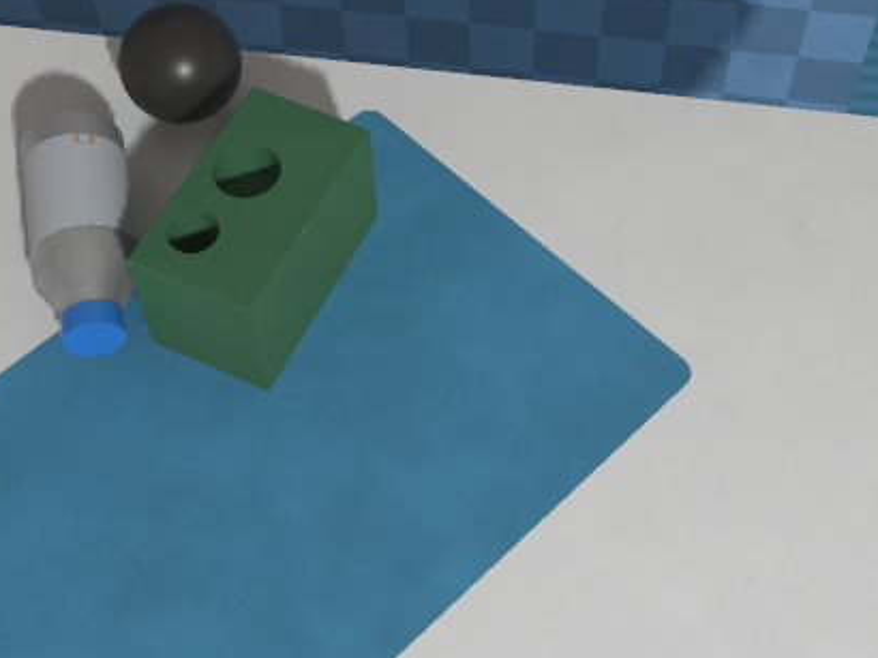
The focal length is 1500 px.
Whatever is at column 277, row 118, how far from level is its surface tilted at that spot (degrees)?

0 deg

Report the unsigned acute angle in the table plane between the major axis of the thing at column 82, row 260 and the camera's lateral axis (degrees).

77 deg

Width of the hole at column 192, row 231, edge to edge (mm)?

25 millimetres

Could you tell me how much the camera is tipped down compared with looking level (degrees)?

58 deg

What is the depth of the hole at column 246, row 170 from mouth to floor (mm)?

24 millimetres

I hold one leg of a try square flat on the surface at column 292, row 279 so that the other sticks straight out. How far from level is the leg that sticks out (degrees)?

0 deg

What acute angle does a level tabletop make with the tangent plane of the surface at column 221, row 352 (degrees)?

90 deg

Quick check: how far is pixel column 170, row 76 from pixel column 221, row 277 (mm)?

149 millimetres

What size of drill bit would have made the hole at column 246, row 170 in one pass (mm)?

33 millimetres

